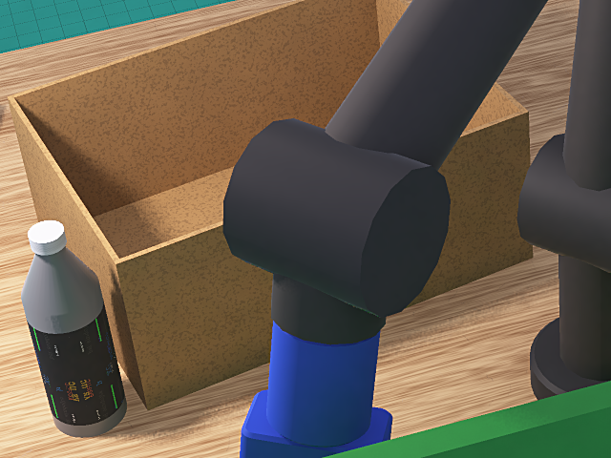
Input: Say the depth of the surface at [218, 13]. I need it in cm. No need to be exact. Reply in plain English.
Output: The camera is 210 centimetres from the surface at [218, 13].
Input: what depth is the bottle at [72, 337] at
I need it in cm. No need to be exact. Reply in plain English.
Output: Approximately 148 centimetres.
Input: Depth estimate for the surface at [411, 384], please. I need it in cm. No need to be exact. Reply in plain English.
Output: It's about 156 centimetres away.
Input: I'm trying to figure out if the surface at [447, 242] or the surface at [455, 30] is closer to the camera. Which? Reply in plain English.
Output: The surface at [455, 30], by the look of it.
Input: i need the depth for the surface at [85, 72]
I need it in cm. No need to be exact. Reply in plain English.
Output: Roughly 171 centimetres.
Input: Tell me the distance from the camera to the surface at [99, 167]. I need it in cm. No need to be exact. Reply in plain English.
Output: Looks like 177 centimetres.
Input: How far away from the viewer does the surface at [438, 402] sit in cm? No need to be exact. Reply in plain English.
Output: 154 centimetres or so.
